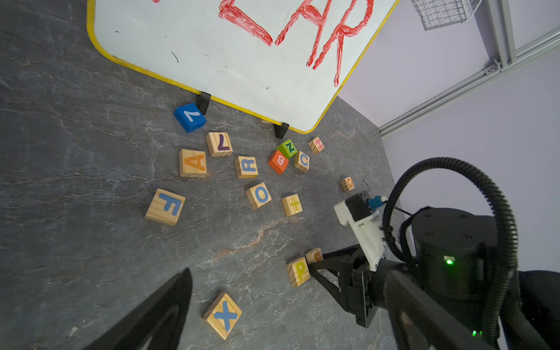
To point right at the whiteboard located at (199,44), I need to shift 4 inches left and 4 inches up.
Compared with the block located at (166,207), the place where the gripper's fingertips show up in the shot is lower.
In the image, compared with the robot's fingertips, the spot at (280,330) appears lower.
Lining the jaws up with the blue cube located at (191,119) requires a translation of 5 inches left and 1 inch up.
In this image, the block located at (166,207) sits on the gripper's left.
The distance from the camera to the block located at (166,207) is 9 inches.
